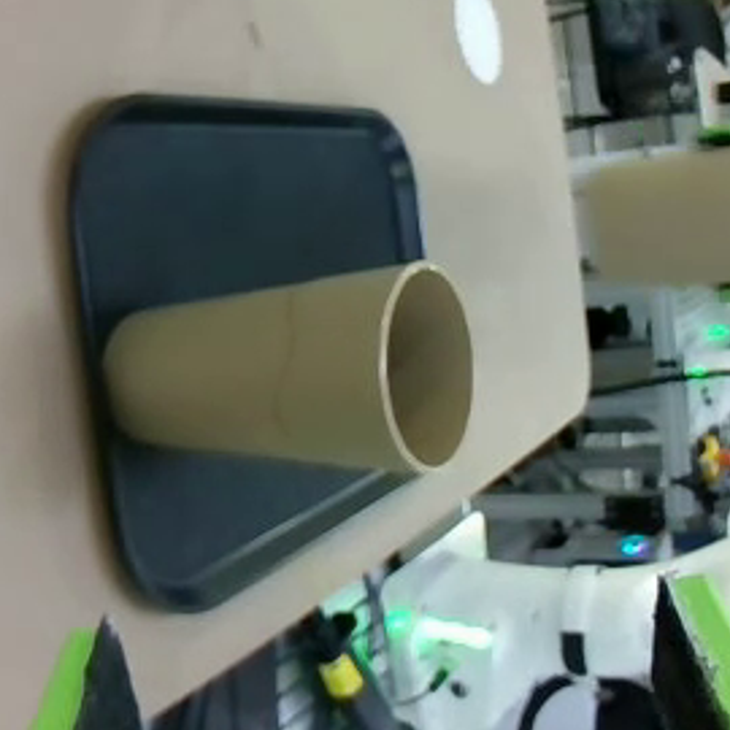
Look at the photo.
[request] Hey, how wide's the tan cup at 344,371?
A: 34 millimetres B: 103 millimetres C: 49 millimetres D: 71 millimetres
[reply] D
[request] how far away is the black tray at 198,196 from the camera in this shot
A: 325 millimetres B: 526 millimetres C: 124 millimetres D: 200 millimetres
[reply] B
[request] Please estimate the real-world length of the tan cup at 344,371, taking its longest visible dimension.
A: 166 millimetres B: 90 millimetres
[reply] A
